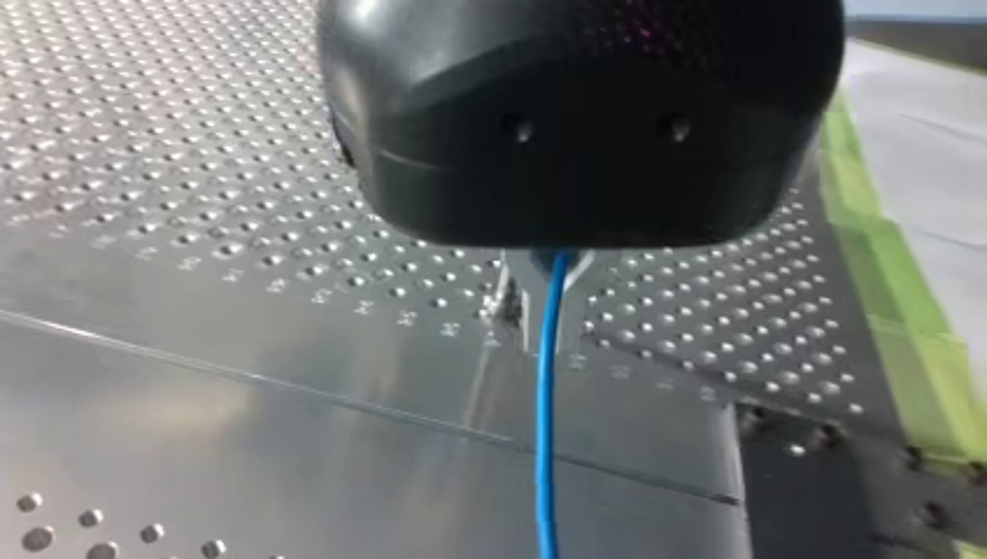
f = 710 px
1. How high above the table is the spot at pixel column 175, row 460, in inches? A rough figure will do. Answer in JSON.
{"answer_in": 0}
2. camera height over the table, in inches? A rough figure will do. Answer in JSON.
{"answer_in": 9}
